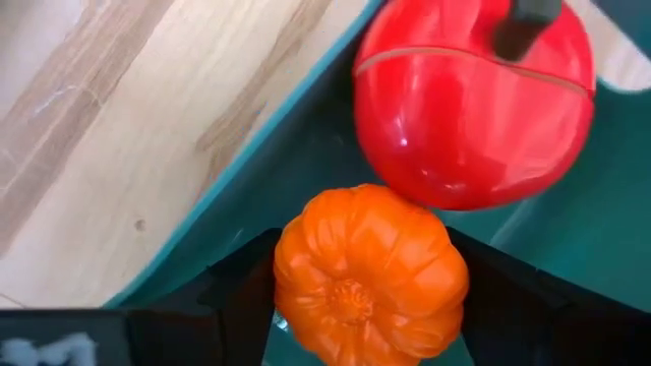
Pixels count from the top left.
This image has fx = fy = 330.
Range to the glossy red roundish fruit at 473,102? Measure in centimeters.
~7.6 centimetres.
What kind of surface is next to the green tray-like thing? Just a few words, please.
a light wooden surface
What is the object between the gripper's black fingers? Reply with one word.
pumpkin
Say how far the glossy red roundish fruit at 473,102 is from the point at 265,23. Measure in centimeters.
~10.2 centimetres.
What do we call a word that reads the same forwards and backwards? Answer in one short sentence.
It is called a palindrome.
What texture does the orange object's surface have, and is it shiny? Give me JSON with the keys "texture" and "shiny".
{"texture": "ribbed", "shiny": true}
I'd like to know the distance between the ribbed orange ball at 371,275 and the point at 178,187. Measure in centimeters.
~9.1 centimetres.
